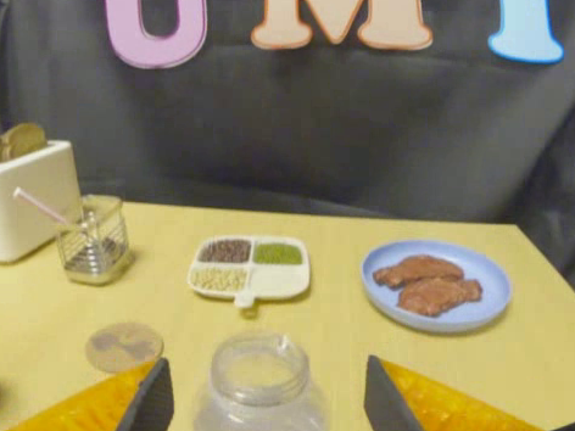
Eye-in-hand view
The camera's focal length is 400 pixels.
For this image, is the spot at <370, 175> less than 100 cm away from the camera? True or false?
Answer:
true
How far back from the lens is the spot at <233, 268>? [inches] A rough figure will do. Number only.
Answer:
20
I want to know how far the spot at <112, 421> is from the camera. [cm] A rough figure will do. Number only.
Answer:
9
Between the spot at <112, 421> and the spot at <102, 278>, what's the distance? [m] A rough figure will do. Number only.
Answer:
0.43
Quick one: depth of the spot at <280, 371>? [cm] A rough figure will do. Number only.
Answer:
15
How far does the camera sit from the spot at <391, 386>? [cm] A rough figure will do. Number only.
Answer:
12
